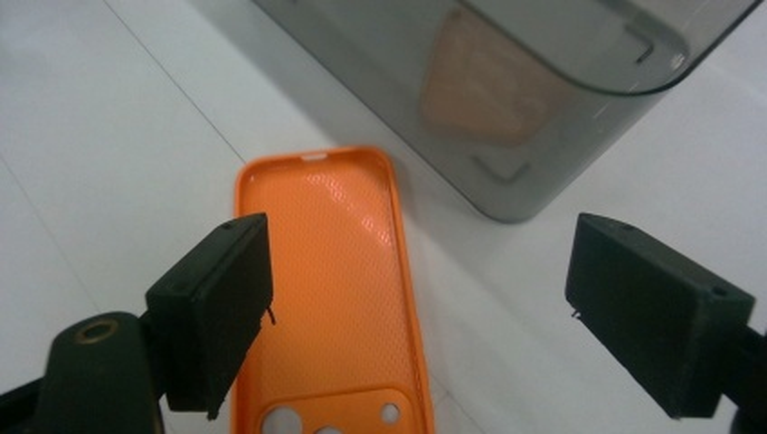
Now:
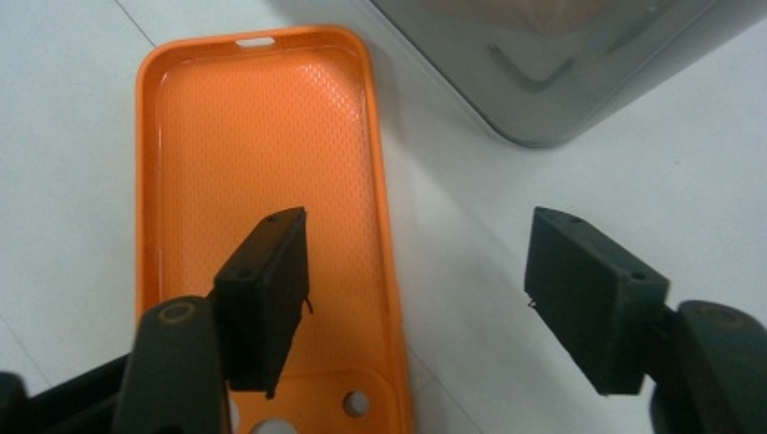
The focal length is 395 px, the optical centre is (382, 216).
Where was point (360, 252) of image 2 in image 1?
[390, 299]
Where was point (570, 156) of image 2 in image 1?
[534, 229]
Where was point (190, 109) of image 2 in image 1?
[269, 202]
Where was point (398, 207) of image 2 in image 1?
[416, 267]
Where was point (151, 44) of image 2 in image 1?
[241, 159]
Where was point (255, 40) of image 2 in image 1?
[314, 156]
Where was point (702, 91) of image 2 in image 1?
[620, 183]
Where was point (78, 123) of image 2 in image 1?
[189, 213]
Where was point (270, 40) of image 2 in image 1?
[324, 156]
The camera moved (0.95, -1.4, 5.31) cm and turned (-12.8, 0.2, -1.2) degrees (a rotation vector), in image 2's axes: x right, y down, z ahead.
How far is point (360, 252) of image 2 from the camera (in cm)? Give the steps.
In image 1: (390, 299)
Lens distortion: small
Without the rotation = (390, 299) rotated by (12.8, -0.2, 1.2) degrees = (388, 210)
Disparity in y = 210 - 252 = -42 px
Pixels from centre = 210 - 216 = -6 px
Depth = (focal length * move down - pixels from centre * move ahead) / disparity = (395 * (-1.4) - (-6) * 5.31) / (-42) = (-553 - (-31.86)) / (-42) = -521.14 / (-42) = 12.4 cm
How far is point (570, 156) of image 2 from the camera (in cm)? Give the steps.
In image 1: (534, 229)
Lens distortion: small
Without the rotation = (534, 229) rotated by (12.8, -0.2, 1.2) degrees = (536, 143)
Disparity in x = 536 - 570 = -34 px
Pixels from centre = 536 - 382 = 154 px
Depth = (focal length * move right - pixels from centre * move ahead) / disparity = (395 * 0.95 - 154 * 5.31) / (-34) = (375.25 - 817.74) / (-34) = -442.49 / (-34) = 13.0 cm
